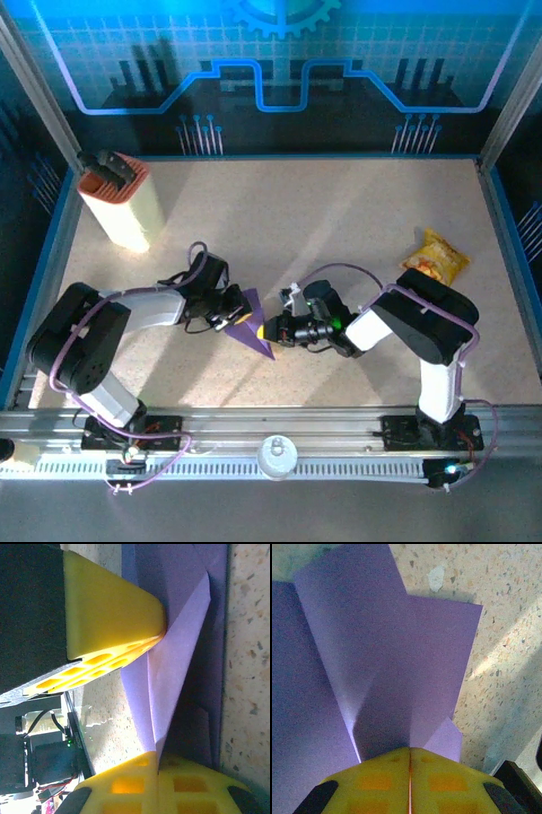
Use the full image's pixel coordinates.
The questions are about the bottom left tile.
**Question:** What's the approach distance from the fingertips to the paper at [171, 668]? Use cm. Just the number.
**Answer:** 1.1

